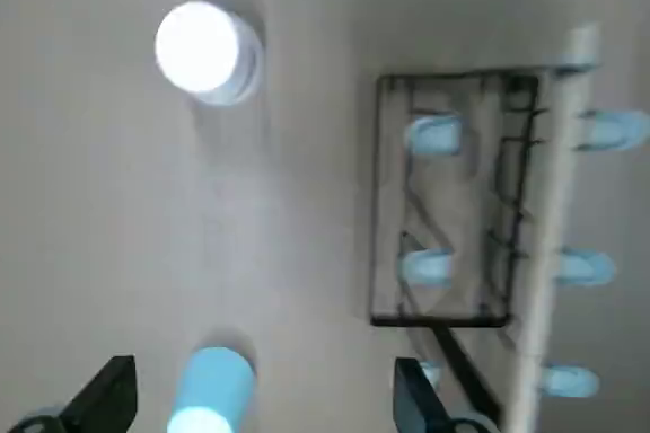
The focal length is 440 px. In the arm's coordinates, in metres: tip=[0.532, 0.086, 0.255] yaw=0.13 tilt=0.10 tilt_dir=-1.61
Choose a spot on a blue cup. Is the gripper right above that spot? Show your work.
Blue cup: at (207, 404)
Spot straight below the gripper: (290, 216)
Offset right in the picture: about -0.069 m
Offset up in the picture: about -0.146 m
Picture right, in the arm's axes = (cos(yaw), sin(yaw)) = (cos(0.13), sin(0.13)) = (0.992, 0.130)
Picture up, in the arm's axes = (-sin(yaw), cos(yaw)) = (-0.130, 0.992)
Move = offset right * picture right + offset up * picture up = -0.069 * (0.992, 0.130) + (-0.146) * (-0.130, 0.992) = (-0.049, -0.154) m
Goal = tip + move = (0.532, 0.086) + (-0.049, -0.154) = (0.483, -0.068) m
Length of the move = sqrt((-0.049)^2 + (-0.154)^2) = 0.162 m
Lined up (within 0.02 m)? 0.162 >= 0.02, so no
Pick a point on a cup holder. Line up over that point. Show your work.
Cup holder: at (480, 205)
Spot straight below the gripper: (290, 216)
Offset right in the picture: about 0.172 m
Offset up in the picture: about 0.010 m
Picture right, in the arm's axes = (cos(yaw), sin(yaw)) = (cos(0.13), sin(0.13)) = (0.992, 0.130)
Picture up, in the arm's axes = (-sin(yaw), cos(yaw)) = (-0.130, 0.992)
Move = offset right * picture right + offset up * picture up = 0.172 * (0.992, 0.130) + 0.010 * (-0.130, 0.992) = (0.169, 0.032) m
Goal = tip + move = (0.532, 0.086) + (0.169, 0.032) = (0.701, 0.118) m
Length of the move = sqrt(0.169^2 + 0.032^2) = 0.172 m
Lined up before the move (within 0.02 m)? 0.172 >= 0.02, so no
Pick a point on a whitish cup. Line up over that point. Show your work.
Whitish cup: at (204, 50)
Spot straight below the gripper: (290, 216)
Offset right in the picture: about -0.053 m
Offset up in the picture: about 0.132 m
Picture right, in the arm's axes = (cos(yaw), sin(yaw)) = (cos(0.13), sin(0.13)) = (0.992, 0.130)
Picture up, in the arm's axes = (-sin(yaw), cos(yaw)) = (-0.130, 0.992)
Move = offset right * picture right + offset up * picture up = -0.053 * (0.992, 0.130) + 0.132 * (-0.130, 0.992) = (-0.070, 0.124) m
Goal = tip + move = (0.532, 0.086) + (-0.070, 0.124) = (0.462, 0.210) m
Length of the move = sqrt((-0.070)^2 + 0.124^2) = 0.142 m
Lined up before the move (within 0.02 m)? 0.142 >= 0.02, so no
